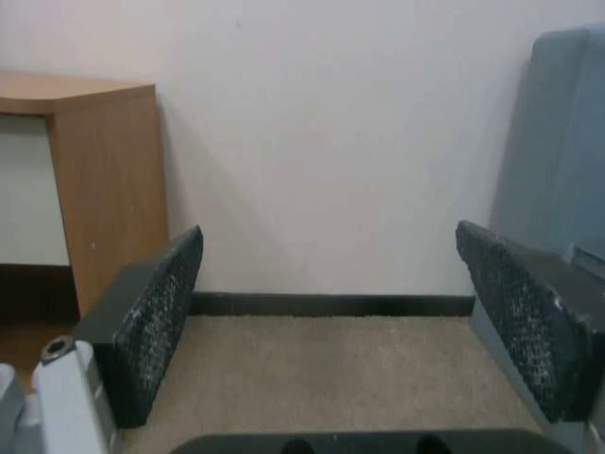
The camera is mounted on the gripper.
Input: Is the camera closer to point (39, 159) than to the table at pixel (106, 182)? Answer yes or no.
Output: yes
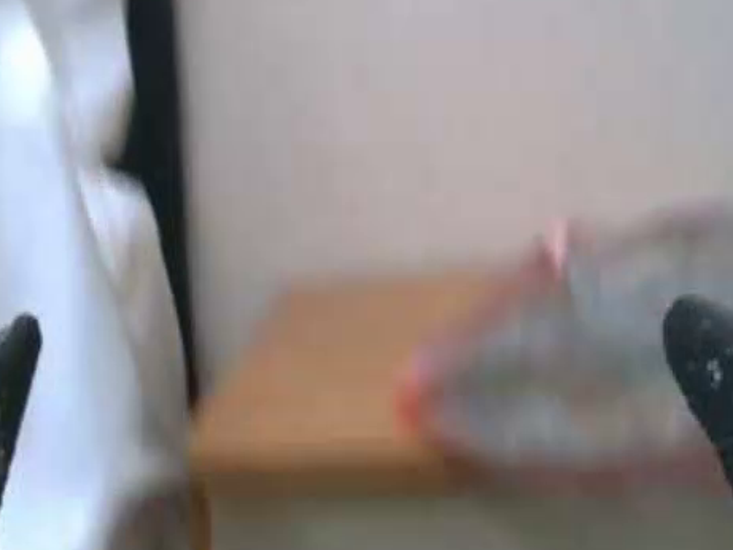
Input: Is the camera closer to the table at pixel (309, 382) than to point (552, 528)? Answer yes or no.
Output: no
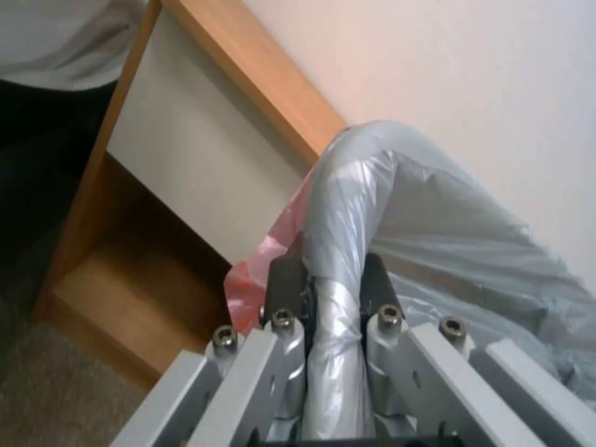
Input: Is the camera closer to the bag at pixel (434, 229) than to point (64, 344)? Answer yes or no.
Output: yes
